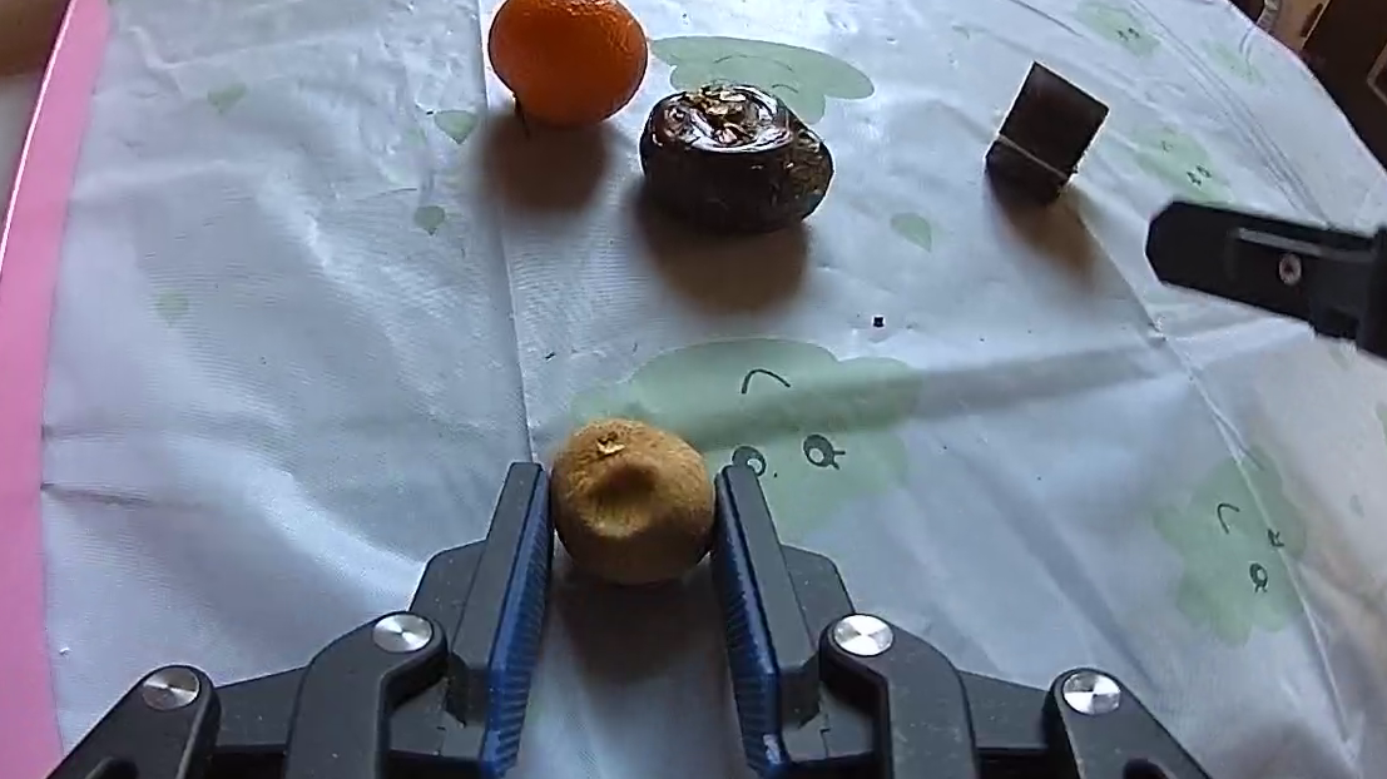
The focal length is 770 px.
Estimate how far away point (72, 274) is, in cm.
13.5
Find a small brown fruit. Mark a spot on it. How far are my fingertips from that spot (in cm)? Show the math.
Where the fingertips would meet: at (629, 484), depth ≈ 13.1 cm
Small brown fruit: at (632, 500), depth ≈ 10.7 cm
Ahead = object depth − fingertip depth = 10.7 − 13.1 = -2.4 cm
Right of the fingertips ≈ 0.0 cm
Down from the fingertips ≈ -0.4 cm
Distance = √(ahead² + right² + down²) = √((-2.4)² + 0.0² + (-0.4)²) = 2.4 cm
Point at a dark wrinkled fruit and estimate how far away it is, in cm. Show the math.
Location: (736, 159)
Opposite edges: (639, 159), (831, 159)
Apparent size = 831 − 639 = 192 px
Real size ≈ 4.3 cm
Depth = focal length × real size ÷ apparent size = 770 × 4.3 ÷ 192 = 17.2 cm
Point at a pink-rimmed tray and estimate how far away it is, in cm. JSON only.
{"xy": [21, 287], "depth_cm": 10.8}
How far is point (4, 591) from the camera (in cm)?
7.4
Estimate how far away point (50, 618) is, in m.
0.090
